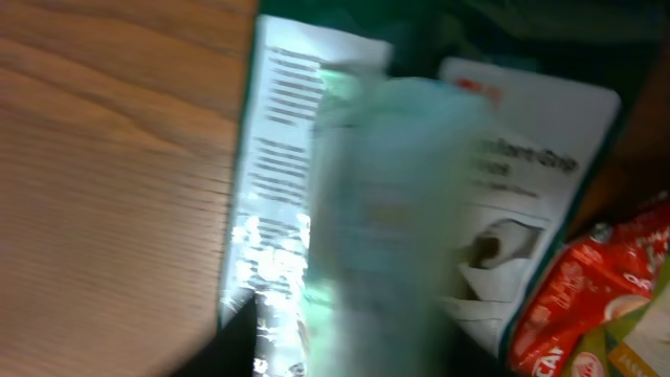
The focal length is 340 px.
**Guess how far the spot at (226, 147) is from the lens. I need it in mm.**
151

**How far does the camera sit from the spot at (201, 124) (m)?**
0.150

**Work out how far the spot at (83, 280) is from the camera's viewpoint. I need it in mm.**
189

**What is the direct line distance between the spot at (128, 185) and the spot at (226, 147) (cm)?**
5.8

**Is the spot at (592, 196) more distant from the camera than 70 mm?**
Yes

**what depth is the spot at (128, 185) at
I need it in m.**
0.166

